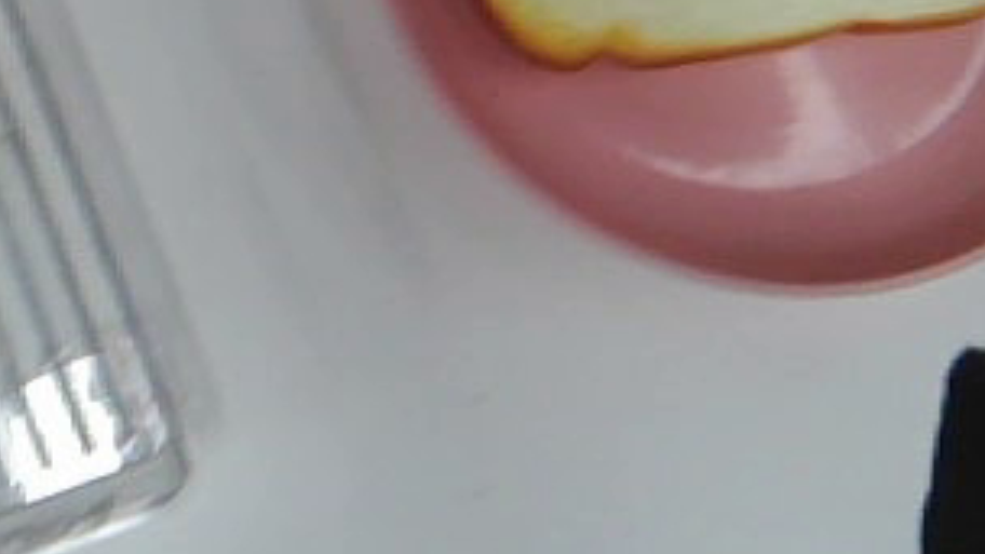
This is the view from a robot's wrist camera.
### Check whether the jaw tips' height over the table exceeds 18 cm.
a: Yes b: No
a

